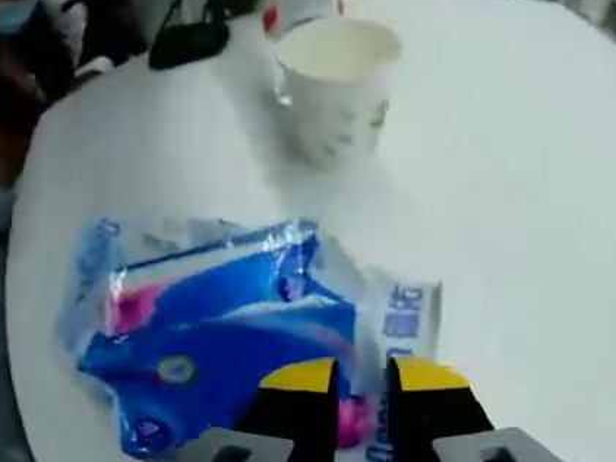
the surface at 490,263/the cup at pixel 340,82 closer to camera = The cup at pixel 340,82
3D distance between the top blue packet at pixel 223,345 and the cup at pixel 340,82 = 12.3 cm
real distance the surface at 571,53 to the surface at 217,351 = 59.2 cm
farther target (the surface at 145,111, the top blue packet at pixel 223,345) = The surface at 145,111
